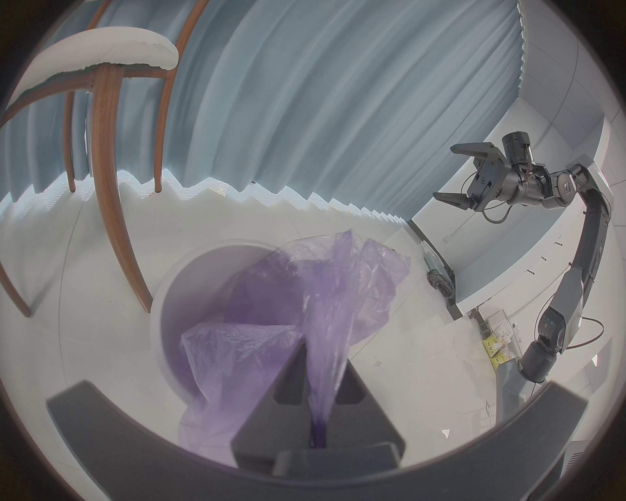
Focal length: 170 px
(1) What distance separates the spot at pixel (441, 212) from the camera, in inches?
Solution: approximately 80.6 inches
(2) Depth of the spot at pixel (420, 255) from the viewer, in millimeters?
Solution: approximately 1669 millimeters
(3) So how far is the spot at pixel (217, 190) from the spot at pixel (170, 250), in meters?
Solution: approximately 0.346 meters
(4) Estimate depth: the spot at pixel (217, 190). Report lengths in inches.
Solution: approximately 24.4 inches
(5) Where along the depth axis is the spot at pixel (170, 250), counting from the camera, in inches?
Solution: approximately 14.8 inches
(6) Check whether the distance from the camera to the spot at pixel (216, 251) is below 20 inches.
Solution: yep
